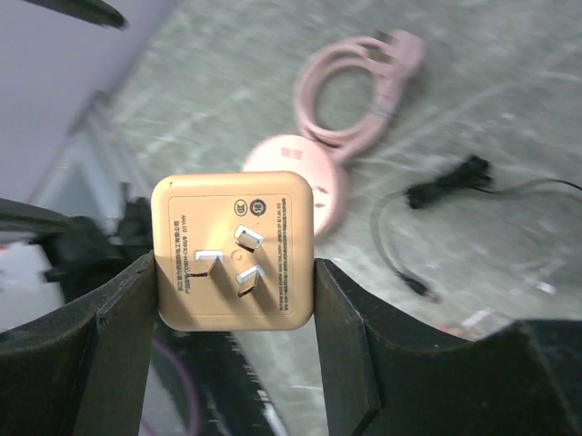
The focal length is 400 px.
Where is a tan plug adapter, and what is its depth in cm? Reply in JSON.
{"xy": [231, 218], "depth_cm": 13.5}
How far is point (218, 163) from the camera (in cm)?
45.8
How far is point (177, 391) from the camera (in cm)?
45.9
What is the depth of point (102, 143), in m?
0.59
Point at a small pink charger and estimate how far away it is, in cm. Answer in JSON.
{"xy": [315, 154], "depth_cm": 34.8}
